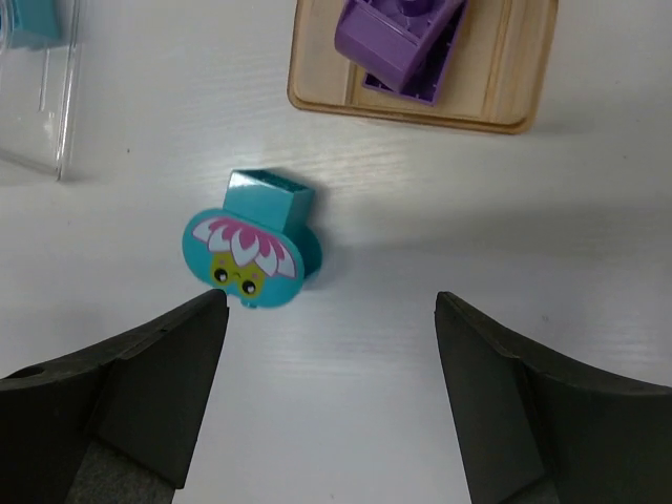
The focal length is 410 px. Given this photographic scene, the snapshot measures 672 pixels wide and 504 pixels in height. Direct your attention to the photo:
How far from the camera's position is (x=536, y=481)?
0.072 meters

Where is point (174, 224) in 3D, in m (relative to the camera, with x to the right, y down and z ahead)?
(-0.096, -0.014, 0.232)

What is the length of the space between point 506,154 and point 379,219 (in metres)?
0.066

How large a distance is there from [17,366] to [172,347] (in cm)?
25.9

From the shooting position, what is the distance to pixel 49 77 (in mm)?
233

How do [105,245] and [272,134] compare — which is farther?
[105,245]

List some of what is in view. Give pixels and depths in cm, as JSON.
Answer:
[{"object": "white table", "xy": [420, 264], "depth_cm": 20.5}, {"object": "tan tray", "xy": [525, 63], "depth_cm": 17.8}, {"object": "teal flower-faced lego", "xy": [253, 247], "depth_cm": 18.9}]

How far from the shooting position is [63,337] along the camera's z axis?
0.266 metres

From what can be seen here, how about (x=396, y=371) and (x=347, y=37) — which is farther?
(x=396, y=371)

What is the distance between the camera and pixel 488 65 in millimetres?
182

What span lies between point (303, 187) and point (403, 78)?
0.246 feet

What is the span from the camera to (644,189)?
17.7 centimetres

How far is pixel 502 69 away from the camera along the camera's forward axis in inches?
7.11

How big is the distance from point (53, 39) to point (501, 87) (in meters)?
0.232

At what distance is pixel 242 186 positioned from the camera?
185 millimetres

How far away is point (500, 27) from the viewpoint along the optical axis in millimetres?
178

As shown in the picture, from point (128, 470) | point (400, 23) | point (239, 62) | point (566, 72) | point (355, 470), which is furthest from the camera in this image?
point (355, 470)

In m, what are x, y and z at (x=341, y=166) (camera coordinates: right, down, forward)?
(-0.002, -0.041, 0.205)
